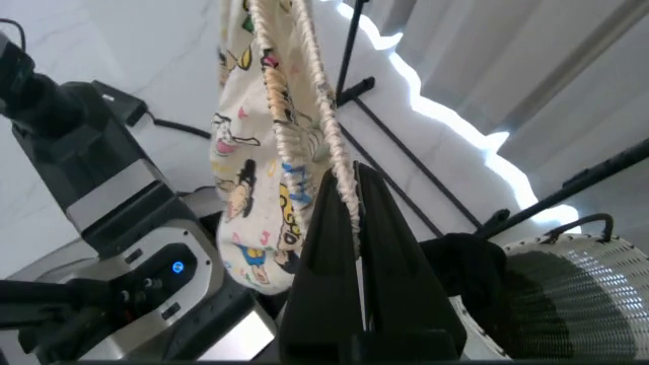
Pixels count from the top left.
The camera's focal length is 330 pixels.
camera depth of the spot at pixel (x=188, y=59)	1.288m
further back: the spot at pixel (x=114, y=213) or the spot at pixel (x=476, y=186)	The spot at pixel (x=476, y=186)
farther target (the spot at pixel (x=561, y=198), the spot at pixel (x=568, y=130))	The spot at pixel (x=568, y=130)
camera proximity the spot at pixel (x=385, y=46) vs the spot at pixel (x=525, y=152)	The spot at pixel (x=525, y=152)
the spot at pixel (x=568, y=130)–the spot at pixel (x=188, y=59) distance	1.366m
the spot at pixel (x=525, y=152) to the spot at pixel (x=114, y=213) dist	1.239m
